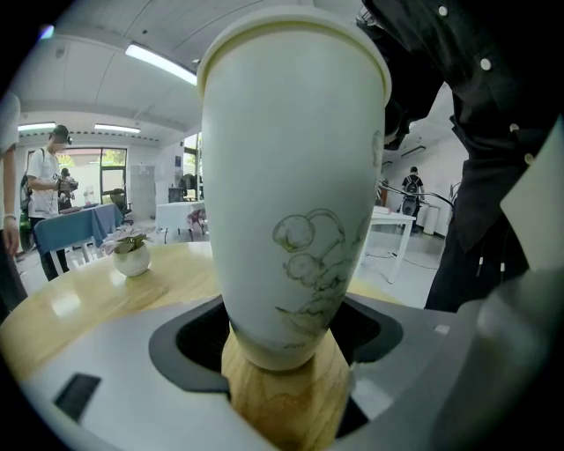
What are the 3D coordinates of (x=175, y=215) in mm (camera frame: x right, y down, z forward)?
(-1672, -183, 1792)

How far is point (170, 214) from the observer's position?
177.4 cm

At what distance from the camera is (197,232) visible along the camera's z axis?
8.454 feet

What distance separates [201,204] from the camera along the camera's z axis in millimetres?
2266

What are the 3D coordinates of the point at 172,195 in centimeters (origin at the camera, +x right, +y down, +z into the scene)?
(-442.2, -125.5, 446.8)

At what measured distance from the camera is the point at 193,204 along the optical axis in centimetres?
194.8

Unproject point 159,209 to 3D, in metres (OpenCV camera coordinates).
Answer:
(-1.994, -0.289, 1.722)

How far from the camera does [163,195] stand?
13.435 feet

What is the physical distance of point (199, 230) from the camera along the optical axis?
8.416ft

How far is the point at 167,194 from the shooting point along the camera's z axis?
427.5 centimetres

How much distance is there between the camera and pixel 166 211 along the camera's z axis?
5.761ft

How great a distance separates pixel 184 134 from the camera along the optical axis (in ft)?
10.383
